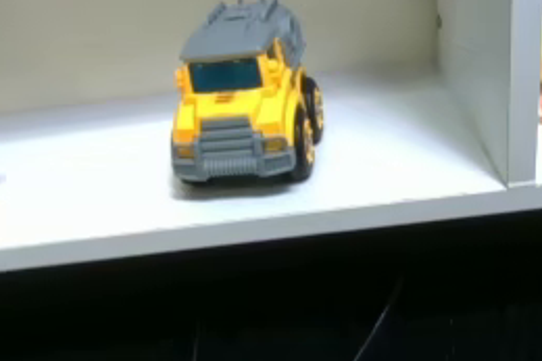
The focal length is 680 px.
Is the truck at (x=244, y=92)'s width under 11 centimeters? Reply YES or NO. YES
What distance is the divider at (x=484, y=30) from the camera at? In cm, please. 30.3 centimeters
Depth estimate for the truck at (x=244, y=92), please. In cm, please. 31.4 centimeters
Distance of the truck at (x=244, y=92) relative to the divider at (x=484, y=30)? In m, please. 0.112 meters
